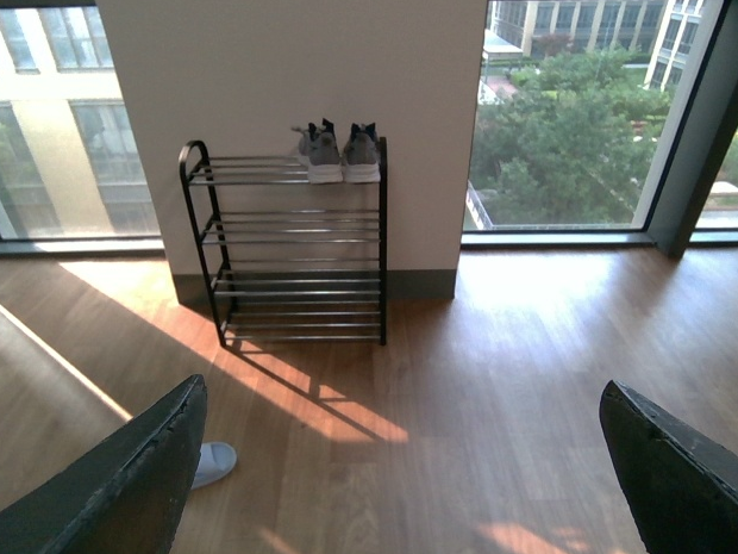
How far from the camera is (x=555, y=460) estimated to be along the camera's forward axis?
3.240 ft

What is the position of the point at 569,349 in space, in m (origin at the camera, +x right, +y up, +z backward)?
(0.548, -0.199, -1.291)

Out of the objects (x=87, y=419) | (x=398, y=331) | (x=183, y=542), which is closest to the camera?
(x=183, y=542)

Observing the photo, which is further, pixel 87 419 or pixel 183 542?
pixel 87 419

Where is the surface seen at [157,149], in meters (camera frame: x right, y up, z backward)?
(-0.535, 0.322, -1.196)

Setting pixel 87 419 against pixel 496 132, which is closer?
pixel 87 419

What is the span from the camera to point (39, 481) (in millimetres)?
927

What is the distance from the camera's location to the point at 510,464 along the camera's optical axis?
982 millimetres

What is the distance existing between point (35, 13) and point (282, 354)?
48.33 inches

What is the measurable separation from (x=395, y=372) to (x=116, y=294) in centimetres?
94.7

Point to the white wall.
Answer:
(294, 66)

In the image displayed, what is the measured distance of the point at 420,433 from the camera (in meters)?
1.04

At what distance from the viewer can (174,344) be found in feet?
4.22

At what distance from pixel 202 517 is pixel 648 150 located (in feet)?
5.72

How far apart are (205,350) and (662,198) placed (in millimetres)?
1639

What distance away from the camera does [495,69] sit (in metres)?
1.51

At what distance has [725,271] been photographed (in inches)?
64.84

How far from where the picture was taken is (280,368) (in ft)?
3.98
